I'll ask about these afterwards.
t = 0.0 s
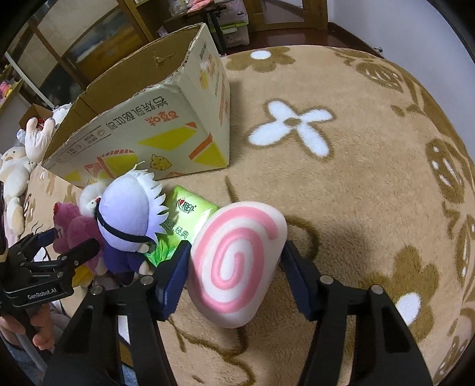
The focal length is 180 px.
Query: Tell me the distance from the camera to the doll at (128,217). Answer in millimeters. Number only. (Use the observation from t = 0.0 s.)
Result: 117
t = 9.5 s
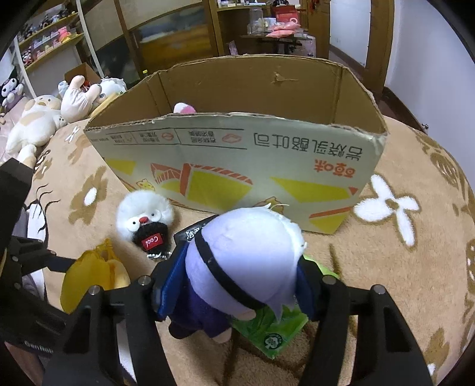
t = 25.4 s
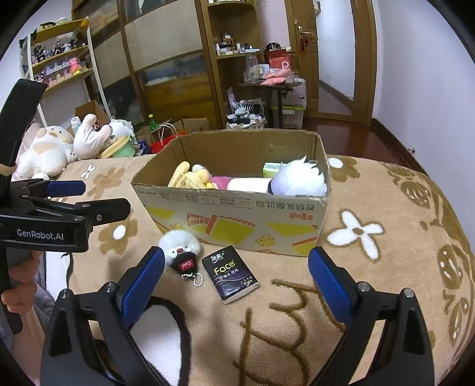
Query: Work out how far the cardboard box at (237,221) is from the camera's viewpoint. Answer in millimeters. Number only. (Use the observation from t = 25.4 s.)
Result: 205
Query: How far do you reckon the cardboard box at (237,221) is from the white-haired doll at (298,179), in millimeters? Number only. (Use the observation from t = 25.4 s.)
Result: 81
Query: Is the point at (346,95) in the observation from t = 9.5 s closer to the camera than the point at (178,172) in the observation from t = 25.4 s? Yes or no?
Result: Yes
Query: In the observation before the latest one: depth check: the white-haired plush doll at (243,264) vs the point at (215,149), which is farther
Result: point at (215,149)
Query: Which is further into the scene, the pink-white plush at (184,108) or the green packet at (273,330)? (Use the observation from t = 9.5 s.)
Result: pink-white plush
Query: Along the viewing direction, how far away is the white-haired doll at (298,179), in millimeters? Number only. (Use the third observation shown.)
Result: 176
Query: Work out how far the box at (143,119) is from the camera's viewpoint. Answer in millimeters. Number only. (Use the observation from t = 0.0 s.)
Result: 110
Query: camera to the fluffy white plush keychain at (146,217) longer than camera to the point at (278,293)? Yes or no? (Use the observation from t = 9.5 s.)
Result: Yes
